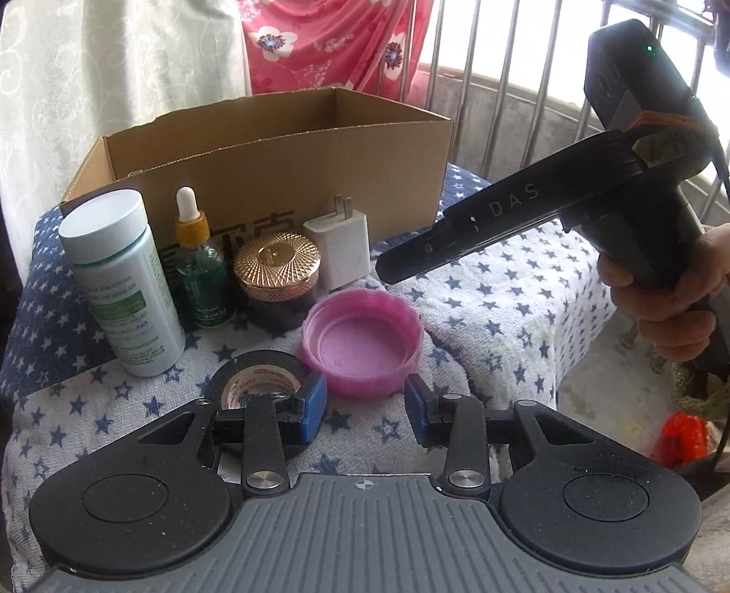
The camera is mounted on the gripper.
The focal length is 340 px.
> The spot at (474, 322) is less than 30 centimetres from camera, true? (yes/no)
yes
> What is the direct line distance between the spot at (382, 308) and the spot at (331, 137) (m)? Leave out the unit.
0.118
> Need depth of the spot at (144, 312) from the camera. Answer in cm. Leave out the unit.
15.4
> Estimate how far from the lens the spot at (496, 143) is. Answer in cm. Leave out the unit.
101.4
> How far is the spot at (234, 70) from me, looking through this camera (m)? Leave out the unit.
0.916
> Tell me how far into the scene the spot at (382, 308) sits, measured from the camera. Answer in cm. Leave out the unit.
20.3
